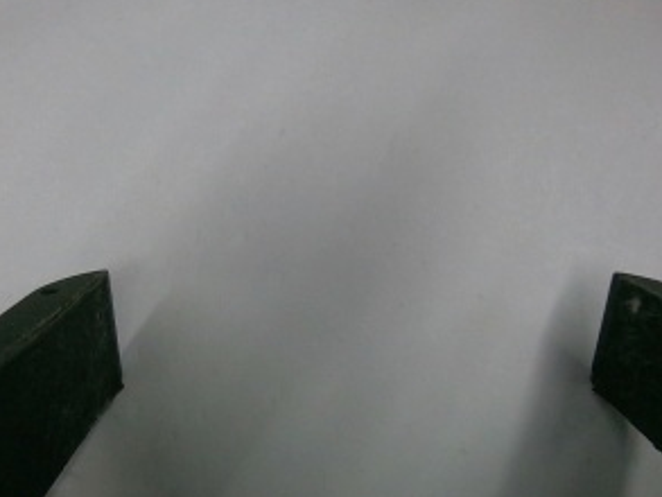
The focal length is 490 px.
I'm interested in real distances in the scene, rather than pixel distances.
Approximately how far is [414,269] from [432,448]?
36mm

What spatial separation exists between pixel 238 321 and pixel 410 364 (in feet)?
0.118

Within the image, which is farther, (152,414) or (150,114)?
(150,114)

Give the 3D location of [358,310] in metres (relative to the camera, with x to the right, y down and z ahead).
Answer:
(0.006, 0.013, 0.103)

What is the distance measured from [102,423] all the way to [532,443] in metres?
0.082

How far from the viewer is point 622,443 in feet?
0.310

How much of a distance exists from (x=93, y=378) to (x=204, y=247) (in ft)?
0.129

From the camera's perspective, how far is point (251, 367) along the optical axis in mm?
97

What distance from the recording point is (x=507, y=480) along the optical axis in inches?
3.58

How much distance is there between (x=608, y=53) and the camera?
5.25 inches

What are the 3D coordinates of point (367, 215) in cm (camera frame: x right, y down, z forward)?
(0.8, -0.7, 11.2)

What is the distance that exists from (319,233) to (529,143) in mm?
57

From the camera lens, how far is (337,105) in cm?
12.3

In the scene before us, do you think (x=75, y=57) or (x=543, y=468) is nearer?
(x=543, y=468)

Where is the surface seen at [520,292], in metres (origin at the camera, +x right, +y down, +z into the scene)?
(0.040, 0.009, 0.106)

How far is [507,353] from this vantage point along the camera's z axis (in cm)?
10.0

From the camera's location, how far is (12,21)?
0.430ft

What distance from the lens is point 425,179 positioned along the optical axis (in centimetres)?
11.6

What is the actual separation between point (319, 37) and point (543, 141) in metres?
0.063

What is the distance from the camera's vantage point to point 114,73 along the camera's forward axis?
12.5 cm

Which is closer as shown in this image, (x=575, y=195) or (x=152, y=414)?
(x=152, y=414)
